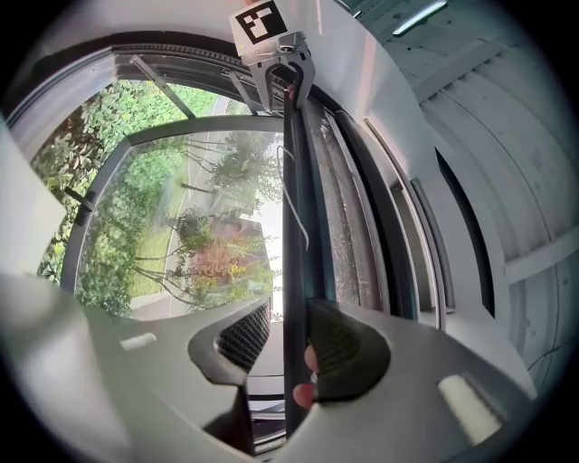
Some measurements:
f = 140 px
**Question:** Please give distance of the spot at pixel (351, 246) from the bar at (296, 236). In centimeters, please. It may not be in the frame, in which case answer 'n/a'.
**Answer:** about 10.1 centimeters

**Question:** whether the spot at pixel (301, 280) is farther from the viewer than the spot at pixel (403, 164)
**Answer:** no

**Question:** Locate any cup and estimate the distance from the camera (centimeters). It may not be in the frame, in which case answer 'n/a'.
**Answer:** n/a

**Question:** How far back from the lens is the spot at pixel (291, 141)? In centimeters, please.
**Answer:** about 15.4 centimeters

